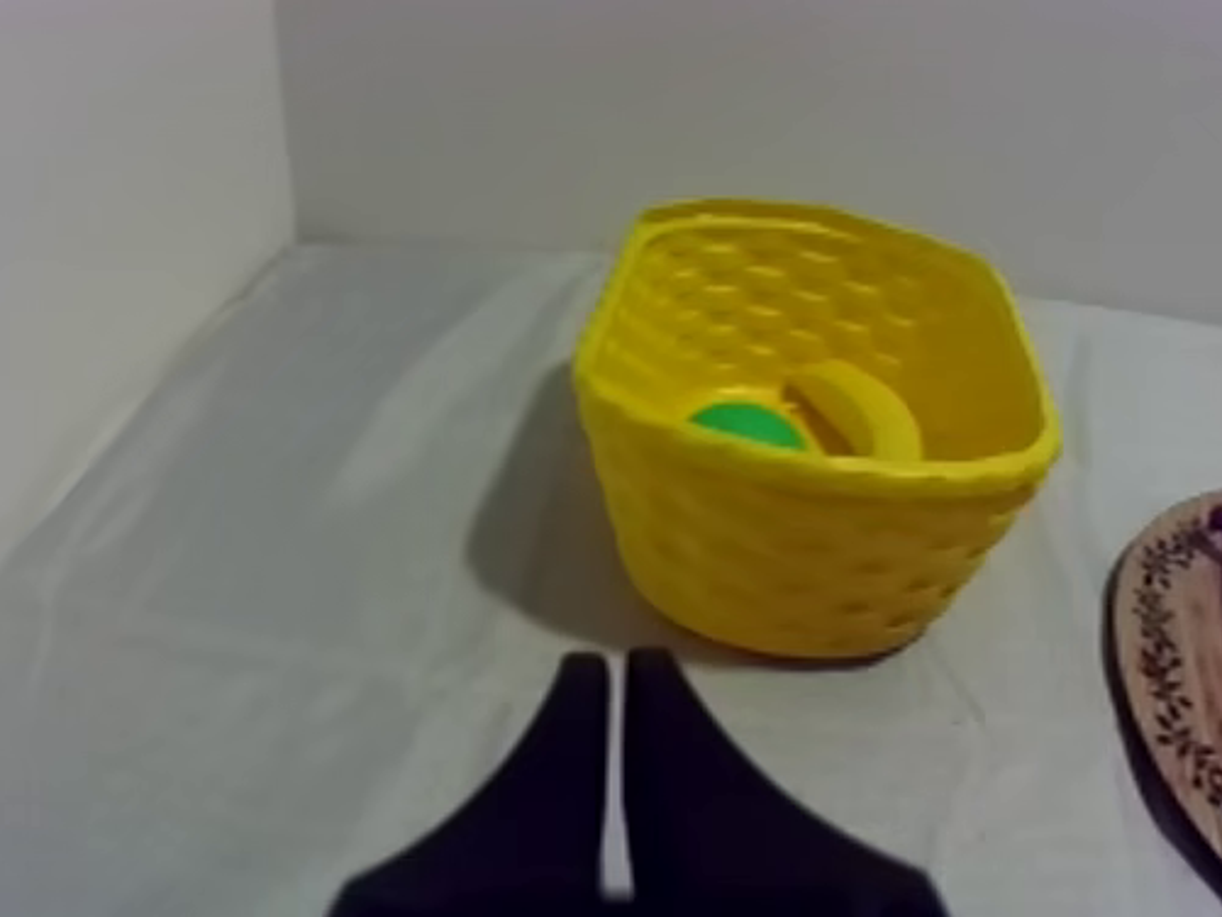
the yellow basket at (803, 552) width estimate = 0.17 m
